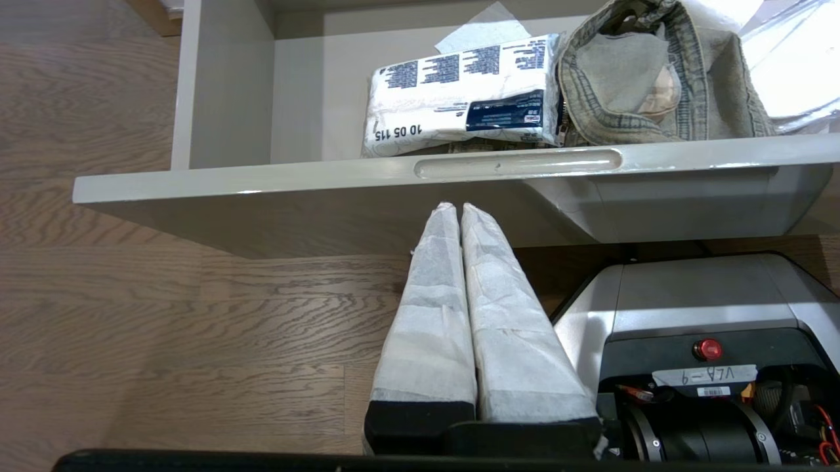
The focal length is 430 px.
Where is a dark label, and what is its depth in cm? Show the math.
Pixel: (505, 112)
Opposite edges: (468, 112), (541, 108)
Size in pixels = √((541 - 468)² + (112 - 108)²) = 73 px
Real size ≈ 6.8 cm
Distance from the camera = focal length · real size / size in pixels = 430 · 6.8 / 73 = 40.1 cm
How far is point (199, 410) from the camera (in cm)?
84.0
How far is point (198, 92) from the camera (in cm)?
34.5
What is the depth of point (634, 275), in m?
0.593
